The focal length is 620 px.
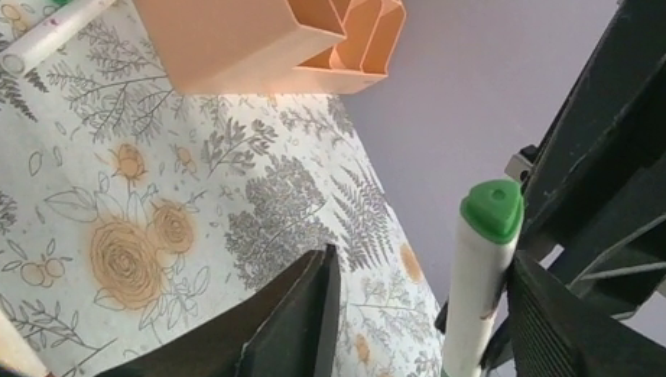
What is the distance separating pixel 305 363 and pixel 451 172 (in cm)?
60.2

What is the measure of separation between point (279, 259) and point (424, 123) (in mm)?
329

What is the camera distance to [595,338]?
0.08 meters

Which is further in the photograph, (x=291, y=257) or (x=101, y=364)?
(x=291, y=257)

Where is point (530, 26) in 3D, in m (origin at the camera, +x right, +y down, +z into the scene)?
(0.209, -0.171, 0.630)

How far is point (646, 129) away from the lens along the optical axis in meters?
0.19

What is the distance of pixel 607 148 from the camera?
183 mm

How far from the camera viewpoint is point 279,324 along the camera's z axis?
97 mm

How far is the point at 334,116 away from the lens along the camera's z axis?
603 mm

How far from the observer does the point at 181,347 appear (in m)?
0.09

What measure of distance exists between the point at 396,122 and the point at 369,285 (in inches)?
9.52

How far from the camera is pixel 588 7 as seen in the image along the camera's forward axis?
0.61 meters

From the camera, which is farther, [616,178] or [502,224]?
[616,178]

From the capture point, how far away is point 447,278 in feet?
2.34

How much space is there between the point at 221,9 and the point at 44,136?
0.13 meters

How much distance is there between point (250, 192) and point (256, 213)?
1.4 centimetres

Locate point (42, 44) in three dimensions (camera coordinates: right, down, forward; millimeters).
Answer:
(-131, -66, 304)

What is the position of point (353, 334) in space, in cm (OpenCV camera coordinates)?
(1.7, 10.6, 45.7)

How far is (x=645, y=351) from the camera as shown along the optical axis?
78mm

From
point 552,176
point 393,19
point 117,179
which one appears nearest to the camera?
point 552,176

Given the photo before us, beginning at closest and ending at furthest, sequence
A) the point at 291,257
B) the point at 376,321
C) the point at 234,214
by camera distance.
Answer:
1. the point at 234,214
2. the point at 291,257
3. the point at 376,321

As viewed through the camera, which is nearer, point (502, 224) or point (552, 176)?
point (502, 224)

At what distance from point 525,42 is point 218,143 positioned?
378mm
